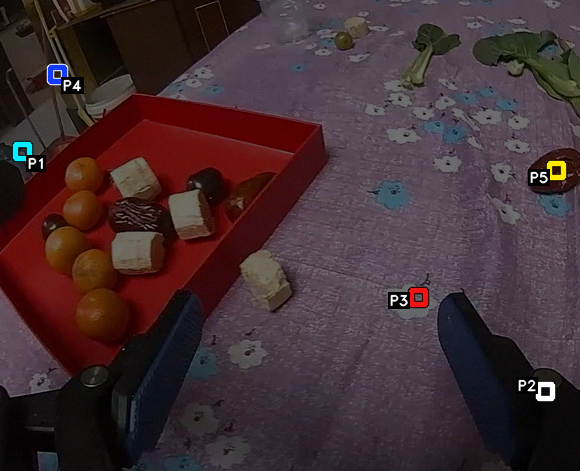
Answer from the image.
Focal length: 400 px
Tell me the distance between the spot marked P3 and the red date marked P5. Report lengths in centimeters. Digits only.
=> 12.8
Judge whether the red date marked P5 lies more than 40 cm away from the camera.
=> no
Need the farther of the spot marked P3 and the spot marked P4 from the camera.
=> spot marked P4
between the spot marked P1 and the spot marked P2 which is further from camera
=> spot marked P1
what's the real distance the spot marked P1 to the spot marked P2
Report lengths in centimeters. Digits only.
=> 232.7
